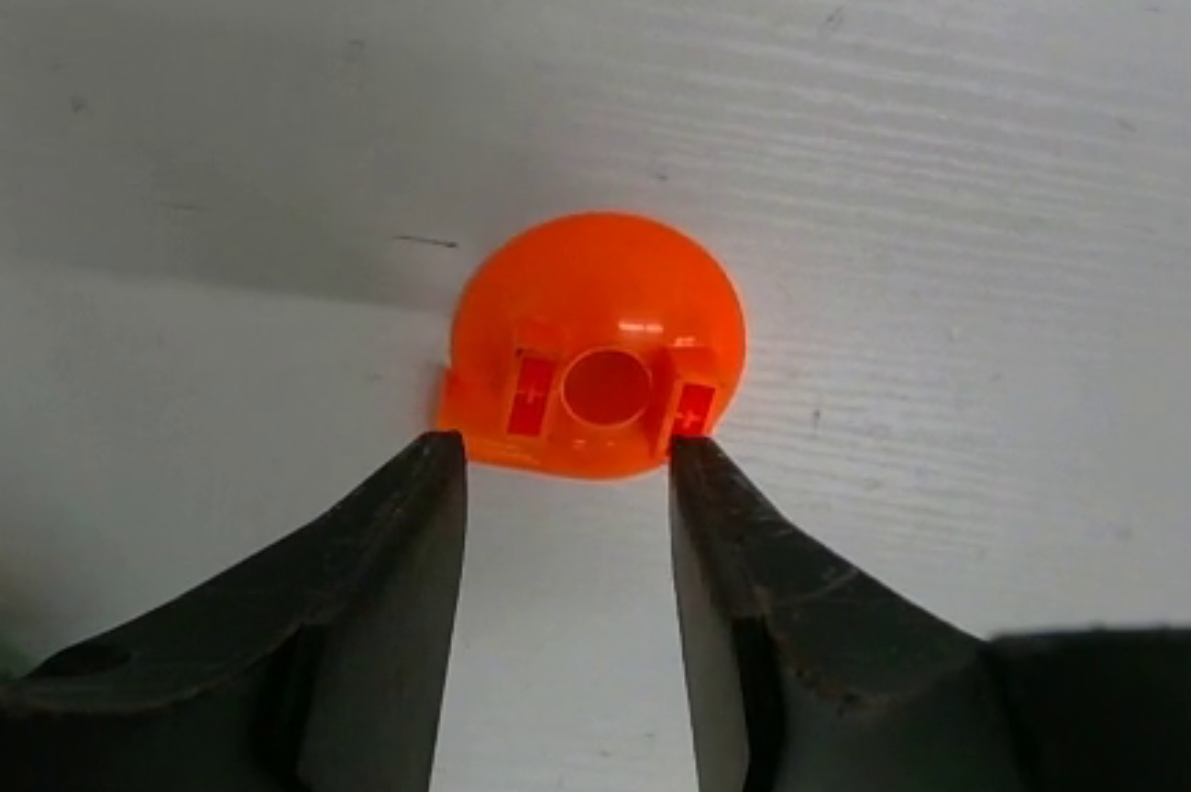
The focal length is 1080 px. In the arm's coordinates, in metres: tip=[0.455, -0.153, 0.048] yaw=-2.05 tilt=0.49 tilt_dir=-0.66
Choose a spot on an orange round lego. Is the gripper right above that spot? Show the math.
Orange round lego: pixel (598, 331)
Spot straight below the gripper: (555, 421)
Error right in the image ≈ 0.006 m
Error up in the image ≈ 0.014 m
Image right, in the arm's axes = (cos(yaw), sin(yaw)) = (cos(-2.05), sin(-2.05)) = (-0.461, -0.887)
Image up, in the arm's axes = (-sin(yaw), cos(yaw)) = (0.887, -0.461)
Move = error right × image right + error up × image up = 0.006 × (-0.461, -0.887) + 0.014 × (0.887, -0.461) = (0.010, -0.012) m
New position = tip + move = (0.455, -0.153) + (0.010, -0.012) = (0.465, -0.165) m
Length of the move = √(0.010² + (-0.012)²) = 0.016 m
Lined up (within 0.02 m)? 0.016 < 0.02, so yes
